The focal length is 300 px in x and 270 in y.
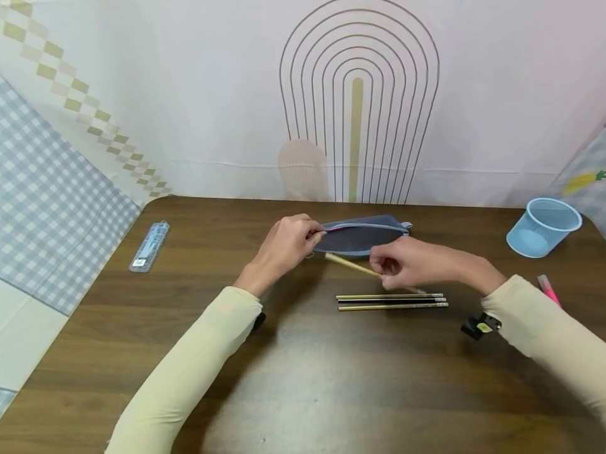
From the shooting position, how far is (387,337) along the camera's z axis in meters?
0.472

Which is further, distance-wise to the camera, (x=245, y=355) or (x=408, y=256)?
(x=245, y=355)

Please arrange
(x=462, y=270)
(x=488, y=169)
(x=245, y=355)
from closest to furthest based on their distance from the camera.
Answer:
(x=462, y=270), (x=245, y=355), (x=488, y=169)

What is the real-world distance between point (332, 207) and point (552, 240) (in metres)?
0.447

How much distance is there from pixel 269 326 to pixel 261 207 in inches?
12.19

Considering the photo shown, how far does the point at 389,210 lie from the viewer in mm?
667

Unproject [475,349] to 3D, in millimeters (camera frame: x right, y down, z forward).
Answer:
(271, 215, 444)

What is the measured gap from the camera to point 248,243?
64.4cm

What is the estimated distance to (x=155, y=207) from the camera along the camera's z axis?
740 mm

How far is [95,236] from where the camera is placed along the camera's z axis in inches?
23.81

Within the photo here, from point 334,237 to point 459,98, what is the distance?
342 millimetres

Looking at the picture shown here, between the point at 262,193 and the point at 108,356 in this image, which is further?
the point at 262,193

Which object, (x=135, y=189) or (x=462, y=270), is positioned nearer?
(x=462, y=270)

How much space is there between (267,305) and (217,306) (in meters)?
0.154

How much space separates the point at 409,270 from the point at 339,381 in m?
0.213

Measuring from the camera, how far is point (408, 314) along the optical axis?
49.5 centimetres

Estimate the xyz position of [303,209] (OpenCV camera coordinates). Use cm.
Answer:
(0.3, -4.5, 69.7)

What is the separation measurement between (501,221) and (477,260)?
0.359 meters

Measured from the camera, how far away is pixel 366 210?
66.8 centimetres

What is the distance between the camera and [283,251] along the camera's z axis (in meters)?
0.450

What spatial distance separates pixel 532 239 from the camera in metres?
0.532

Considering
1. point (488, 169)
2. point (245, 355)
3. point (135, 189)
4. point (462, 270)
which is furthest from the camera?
point (135, 189)

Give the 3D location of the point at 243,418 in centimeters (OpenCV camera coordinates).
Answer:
(-8.0, 29.1, 42.6)
